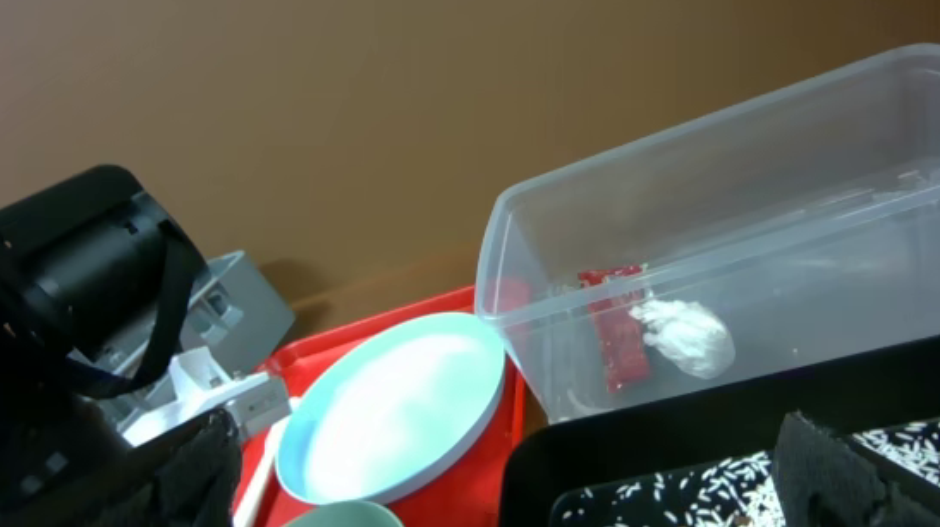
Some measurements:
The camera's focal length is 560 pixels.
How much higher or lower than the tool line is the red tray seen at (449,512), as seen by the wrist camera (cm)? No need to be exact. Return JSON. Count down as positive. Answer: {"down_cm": 21}
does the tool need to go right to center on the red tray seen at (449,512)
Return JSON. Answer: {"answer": false}
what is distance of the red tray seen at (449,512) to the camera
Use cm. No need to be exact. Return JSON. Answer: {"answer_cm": 32}
